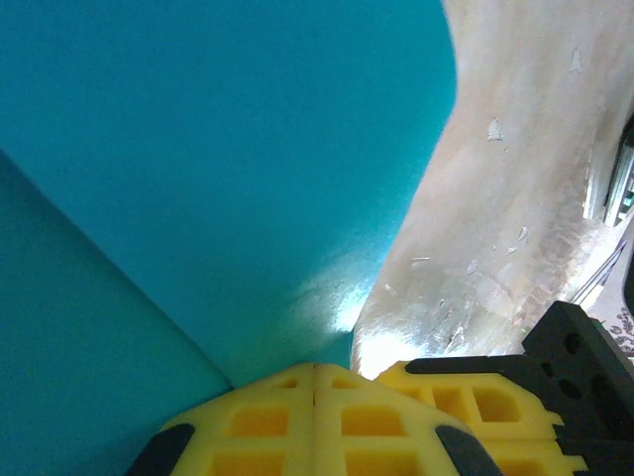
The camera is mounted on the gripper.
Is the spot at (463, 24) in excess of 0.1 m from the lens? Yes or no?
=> no
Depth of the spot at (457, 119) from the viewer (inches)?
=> 3.7 in
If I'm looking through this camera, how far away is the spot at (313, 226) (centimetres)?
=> 7.1 cm
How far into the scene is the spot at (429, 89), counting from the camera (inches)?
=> 3.1 in
